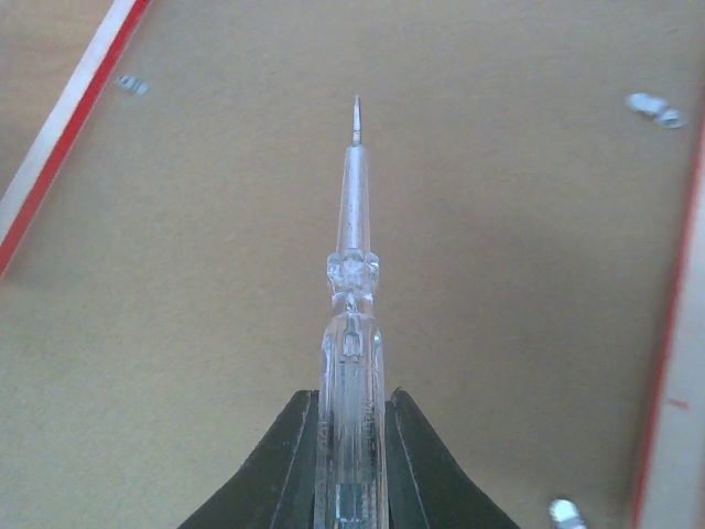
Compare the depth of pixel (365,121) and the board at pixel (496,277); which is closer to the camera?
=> board at pixel (496,277)
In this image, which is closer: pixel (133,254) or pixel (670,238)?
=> pixel (670,238)
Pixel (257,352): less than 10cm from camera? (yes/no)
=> no
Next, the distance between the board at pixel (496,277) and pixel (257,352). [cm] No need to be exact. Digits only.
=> 11
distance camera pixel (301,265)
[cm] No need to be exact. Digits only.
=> 21
